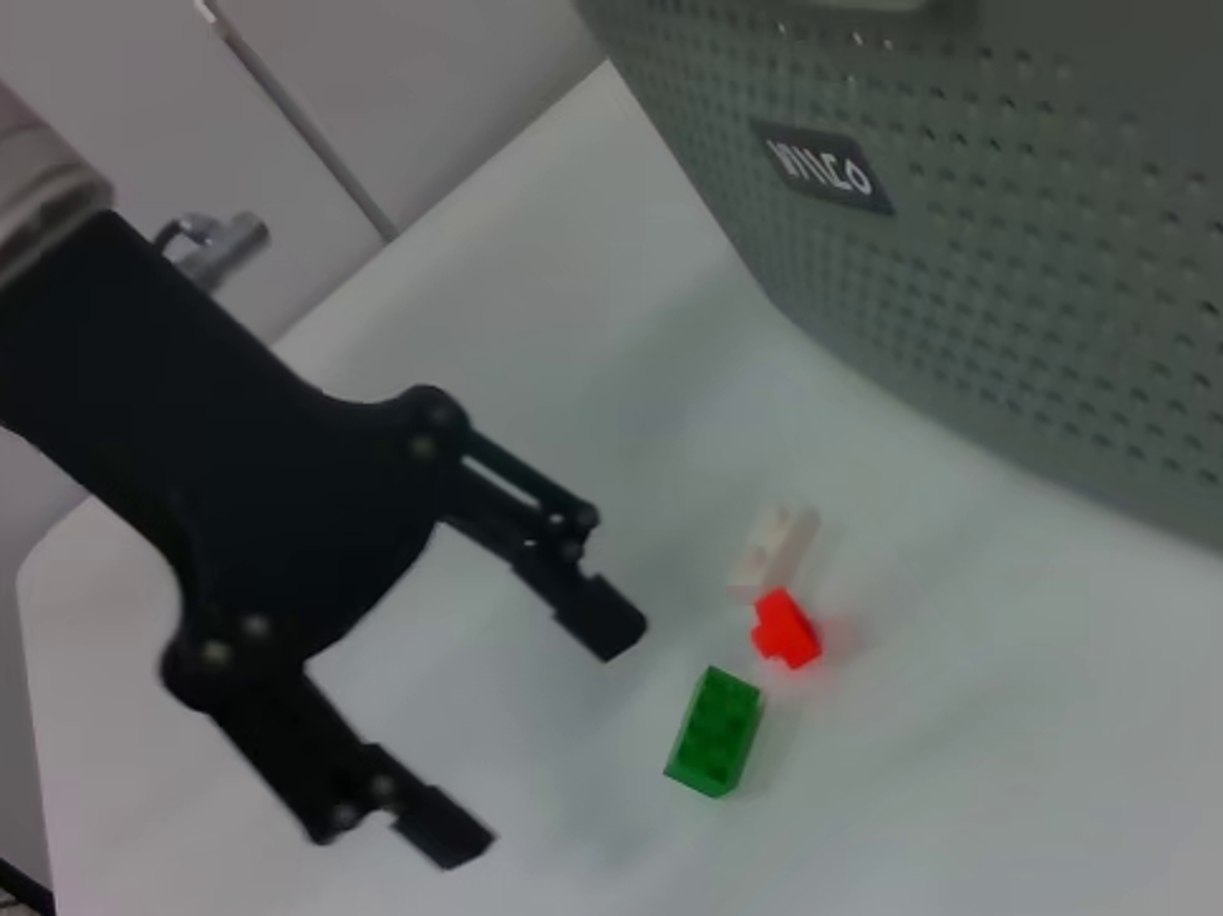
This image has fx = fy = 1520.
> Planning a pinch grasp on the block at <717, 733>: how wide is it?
1.8 cm
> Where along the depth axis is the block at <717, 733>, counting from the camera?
39.7 cm
